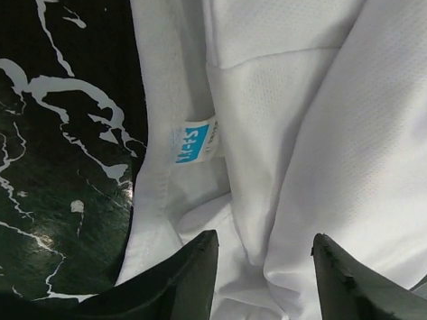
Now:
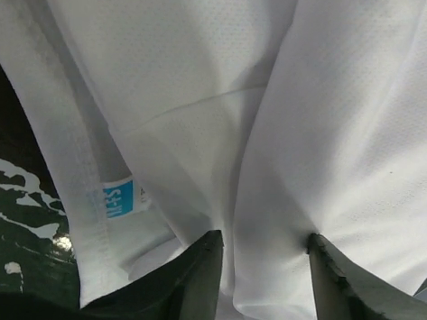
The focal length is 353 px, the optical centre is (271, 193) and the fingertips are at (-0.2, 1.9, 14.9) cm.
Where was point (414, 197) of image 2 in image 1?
out of view
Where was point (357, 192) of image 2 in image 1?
[411, 157]
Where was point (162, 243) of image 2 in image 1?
[211, 200]
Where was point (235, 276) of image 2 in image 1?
[269, 244]
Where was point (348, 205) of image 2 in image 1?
[400, 170]
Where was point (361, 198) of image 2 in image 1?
[412, 165]
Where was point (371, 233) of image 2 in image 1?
[404, 207]
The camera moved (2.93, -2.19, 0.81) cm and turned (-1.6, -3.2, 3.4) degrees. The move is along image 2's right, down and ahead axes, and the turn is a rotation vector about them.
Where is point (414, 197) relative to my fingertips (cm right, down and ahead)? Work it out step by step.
Match in image 1: out of view, so can't triangulate
Depth ≈ 14.8 cm
Right of the camera = (x - centre x) × depth / focal length = (414 - 271) × 14.8 / 353 = 6.0 cm
Down from the camera = (y - centre y) × depth / focal length = (197 - 193) × 14.8 / 353 = 0.2 cm
From the fingertips = (right, down, depth) - fingertips = (6.0, 0.2, 14.8) - (-0.2, 1.9, 14.9) = (6.2, -1.7, -0.1) cm
If I closed now, would that point be between the fingertips? no
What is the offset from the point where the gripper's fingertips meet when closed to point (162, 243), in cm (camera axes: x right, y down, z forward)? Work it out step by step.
Match in image 1: (211, 200)
Lens distortion: small
Corrected for the turn = (211, 200) rotated by (1.6, 3.2, -3.4) degrees = (231, 193)
Shift in x = 231 - 162 = 69 px
Pixels from centre = 231 - 271 = -40 px
Depth = (focal length × move right - pixels from centre × move ahead) / shift = (353 × 2.93 - (-40) × 0.81) / 69 = (1034.29 - (-32.4)) / 69 = 1066.69 / 69 = 15.5 cm
Right of the camera = (x - centre x) × depth / focal length = (162 - 271) × 15.5 / 353 = -4.8 cm
Down from the camera = (y - centre y) × depth / focal length = (243 - 193) × 15.5 / 353 = 2.2 cm
From the fingertips = (right, down, depth) - fingertips = (-4.8, 2.2, 15.5) - (-0.2, 1.9, 14.9) = (-4.6, 0.3, 0.6) cm
If I closed now, would that point be between the fingertips? maybe
